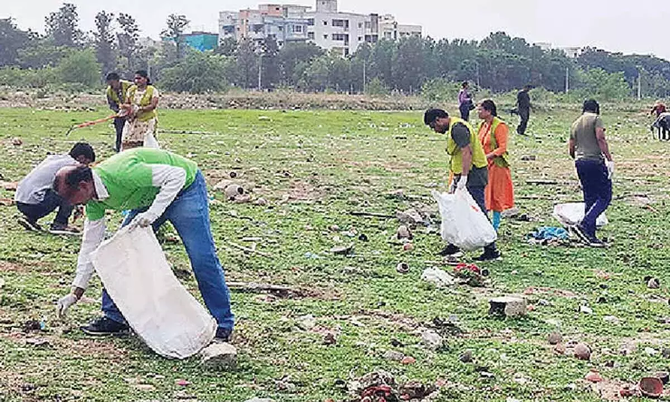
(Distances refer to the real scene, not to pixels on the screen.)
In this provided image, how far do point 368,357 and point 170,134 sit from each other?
20.8 m

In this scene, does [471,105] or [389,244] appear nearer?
[389,244]

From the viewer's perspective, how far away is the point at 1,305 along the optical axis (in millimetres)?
6988

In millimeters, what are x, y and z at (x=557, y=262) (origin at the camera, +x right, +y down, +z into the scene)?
(2158, 593, 9867)

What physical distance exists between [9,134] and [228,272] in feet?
56.1

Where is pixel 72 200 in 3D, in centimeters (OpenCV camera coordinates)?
(-146, 0, 566)

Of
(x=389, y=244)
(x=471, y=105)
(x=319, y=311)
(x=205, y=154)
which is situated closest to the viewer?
(x=319, y=311)

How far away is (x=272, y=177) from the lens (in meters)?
16.4

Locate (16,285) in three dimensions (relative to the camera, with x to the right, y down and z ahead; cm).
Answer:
(-240, 63, 766)

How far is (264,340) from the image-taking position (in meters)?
6.44

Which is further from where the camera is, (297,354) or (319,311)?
(319,311)

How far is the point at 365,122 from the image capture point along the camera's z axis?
36.3 meters

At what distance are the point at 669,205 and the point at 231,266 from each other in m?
7.60

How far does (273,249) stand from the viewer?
10.1 meters

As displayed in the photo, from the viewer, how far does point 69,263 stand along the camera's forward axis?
871 cm

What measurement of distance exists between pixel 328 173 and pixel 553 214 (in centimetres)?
549

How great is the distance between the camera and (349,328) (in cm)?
688

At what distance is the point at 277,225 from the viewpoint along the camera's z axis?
38.0ft

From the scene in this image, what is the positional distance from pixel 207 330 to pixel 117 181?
102cm

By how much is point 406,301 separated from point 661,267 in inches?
126

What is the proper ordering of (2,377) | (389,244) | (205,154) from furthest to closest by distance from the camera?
(205,154), (389,244), (2,377)

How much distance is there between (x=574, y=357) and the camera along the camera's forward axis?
635 cm
